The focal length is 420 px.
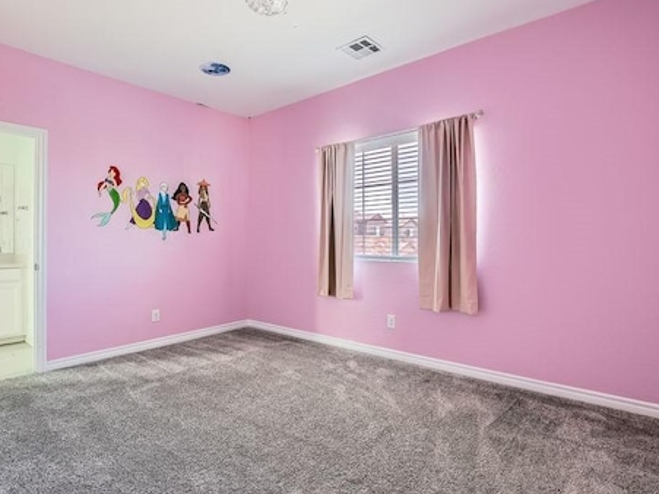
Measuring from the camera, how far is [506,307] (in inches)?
130

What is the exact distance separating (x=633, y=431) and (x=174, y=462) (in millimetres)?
2594

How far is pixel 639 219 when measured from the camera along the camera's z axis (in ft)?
8.99

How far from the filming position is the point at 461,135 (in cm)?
343

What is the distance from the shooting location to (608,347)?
2864 millimetres

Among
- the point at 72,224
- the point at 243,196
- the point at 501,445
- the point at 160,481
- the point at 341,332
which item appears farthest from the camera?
the point at 243,196

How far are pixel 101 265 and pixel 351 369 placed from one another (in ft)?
8.27

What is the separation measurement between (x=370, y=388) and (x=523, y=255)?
1.53 meters

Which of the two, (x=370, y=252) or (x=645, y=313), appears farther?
(x=370, y=252)

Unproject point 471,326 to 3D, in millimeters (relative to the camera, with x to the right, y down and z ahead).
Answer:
(1146, 644, 3474)

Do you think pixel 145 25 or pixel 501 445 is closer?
pixel 501 445

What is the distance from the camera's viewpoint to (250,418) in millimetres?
2675

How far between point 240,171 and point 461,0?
126 inches

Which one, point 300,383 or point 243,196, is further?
point 243,196

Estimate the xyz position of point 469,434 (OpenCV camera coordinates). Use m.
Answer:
(0.81, 1.09, 2.49)

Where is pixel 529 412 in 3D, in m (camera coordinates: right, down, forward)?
(1.29, 1.07, 2.79)

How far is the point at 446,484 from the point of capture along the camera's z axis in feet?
6.62

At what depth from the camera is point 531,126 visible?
3140 mm

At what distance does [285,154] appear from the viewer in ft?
16.0

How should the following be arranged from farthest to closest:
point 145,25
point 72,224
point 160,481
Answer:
point 72,224
point 145,25
point 160,481

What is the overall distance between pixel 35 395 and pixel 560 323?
3.79 m

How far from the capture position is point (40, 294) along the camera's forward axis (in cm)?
347

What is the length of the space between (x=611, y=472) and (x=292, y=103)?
4.22 meters
